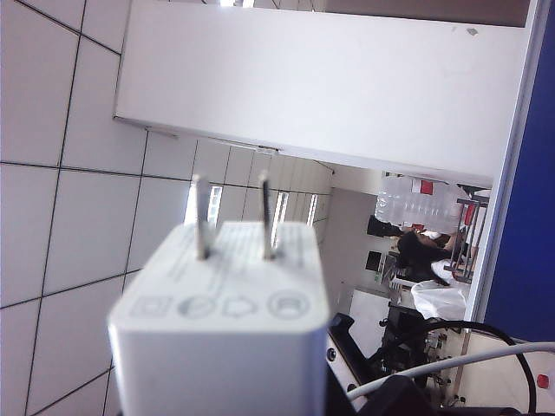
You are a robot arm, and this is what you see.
Query: Give the depth of point <458, 136> relative to the camera. I need it in m.
Result: approx. 1.72 m
Query: Between point <93, 81> and point <110, 388>, which is nearer the lens?
Result: point <93, 81>
Query: Relative to the camera, is point <365, 200> farther off than point <490, 154>? Return a boolean.
Result: true
